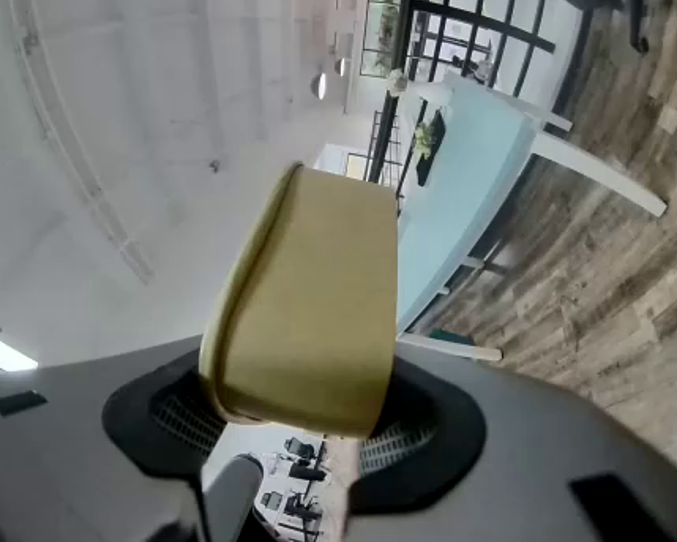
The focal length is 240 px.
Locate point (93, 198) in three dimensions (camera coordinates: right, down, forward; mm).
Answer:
(-2374, -596, 1508)

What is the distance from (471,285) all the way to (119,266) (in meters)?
3.694

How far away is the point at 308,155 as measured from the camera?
5.281 metres

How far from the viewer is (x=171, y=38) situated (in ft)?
5.438

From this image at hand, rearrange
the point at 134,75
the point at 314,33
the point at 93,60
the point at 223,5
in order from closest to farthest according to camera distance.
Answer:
the point at 93,60 < the point at 134,75 < the point at 223,5 < the point at 314,33

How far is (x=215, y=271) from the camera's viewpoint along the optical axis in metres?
3.112

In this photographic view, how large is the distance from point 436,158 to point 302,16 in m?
7.000

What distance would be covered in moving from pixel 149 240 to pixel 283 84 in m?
5.251

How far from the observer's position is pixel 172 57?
1844mm

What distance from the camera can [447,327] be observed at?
223.1cm

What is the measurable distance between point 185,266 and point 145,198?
3.638ft

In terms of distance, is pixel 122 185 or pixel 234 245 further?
pixel 234 245

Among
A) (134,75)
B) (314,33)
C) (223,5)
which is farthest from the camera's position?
(314,33)

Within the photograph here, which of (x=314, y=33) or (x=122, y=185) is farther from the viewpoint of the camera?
(x=314, y=33)

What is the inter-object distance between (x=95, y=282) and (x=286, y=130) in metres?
5.677

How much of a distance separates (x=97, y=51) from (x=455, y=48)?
942.8 centimetres

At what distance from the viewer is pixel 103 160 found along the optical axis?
1.590 metres

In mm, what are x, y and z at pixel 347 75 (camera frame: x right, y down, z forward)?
(559, -6193, 6093)

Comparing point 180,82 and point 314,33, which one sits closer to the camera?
point 180,82

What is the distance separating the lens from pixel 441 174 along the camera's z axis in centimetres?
95.4

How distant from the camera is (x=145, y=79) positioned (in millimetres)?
1662

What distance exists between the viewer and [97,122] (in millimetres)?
1340

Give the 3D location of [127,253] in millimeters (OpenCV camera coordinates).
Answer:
(-2495, -91, 2174)
